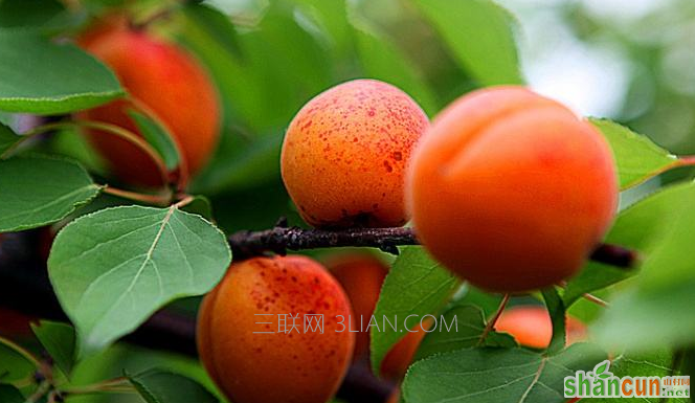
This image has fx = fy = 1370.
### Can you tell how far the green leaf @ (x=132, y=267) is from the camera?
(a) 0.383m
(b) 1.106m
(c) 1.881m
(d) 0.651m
a

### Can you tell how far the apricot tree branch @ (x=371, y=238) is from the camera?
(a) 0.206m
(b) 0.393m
b

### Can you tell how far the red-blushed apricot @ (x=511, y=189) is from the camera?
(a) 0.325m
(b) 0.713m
a

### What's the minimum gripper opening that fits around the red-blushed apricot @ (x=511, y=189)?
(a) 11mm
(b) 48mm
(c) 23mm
b

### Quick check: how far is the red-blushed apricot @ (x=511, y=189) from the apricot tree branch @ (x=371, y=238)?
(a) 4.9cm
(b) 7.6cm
b

